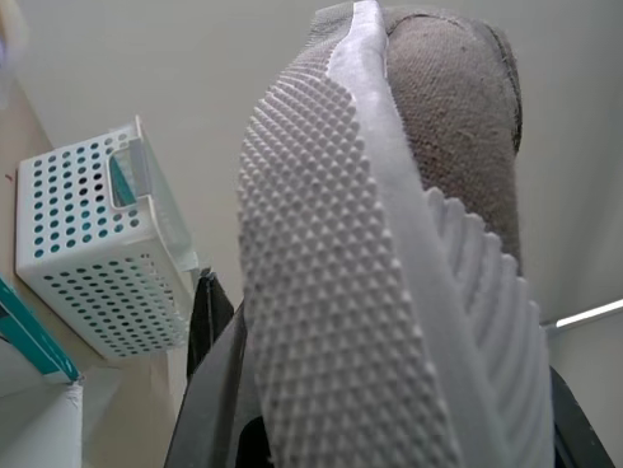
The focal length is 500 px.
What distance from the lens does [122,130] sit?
1.679 feet

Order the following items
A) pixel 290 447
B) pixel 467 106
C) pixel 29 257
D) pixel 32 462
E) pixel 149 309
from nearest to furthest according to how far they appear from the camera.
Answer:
1. pixel 290 447
2. pixel 467 106
3. pixel 32 462
4. pixel 29 257
5. pixel 149 309

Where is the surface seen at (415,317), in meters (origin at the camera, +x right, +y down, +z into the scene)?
(0.014, 0.011, 0.066)

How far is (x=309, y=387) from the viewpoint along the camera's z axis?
0.066 m

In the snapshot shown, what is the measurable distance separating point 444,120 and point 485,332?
3.8 centimetres

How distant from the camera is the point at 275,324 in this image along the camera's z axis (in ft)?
0.229

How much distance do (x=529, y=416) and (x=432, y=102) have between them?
0.176 feet

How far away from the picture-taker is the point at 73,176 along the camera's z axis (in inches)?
19.05

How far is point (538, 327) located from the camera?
0.257 feet

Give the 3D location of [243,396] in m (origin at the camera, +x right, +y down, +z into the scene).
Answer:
(-0.010, 0.025, 0.076)

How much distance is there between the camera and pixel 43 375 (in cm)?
29.5

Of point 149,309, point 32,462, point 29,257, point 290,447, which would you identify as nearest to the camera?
point 290,447

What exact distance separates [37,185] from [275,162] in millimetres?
495

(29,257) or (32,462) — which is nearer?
(32,462)

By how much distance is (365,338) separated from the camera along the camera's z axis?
0.066 meters

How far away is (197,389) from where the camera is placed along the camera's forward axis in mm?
76

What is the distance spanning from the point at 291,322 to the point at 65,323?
52.0 centimetres

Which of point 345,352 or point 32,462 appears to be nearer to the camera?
point 345,352

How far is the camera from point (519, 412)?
0.216 feet

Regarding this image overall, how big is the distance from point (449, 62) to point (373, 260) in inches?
1.86

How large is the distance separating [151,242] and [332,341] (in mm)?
394

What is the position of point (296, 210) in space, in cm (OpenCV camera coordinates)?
(-0.2, -0.3, 7.2)

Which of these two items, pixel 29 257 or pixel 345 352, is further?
pixel 29 257
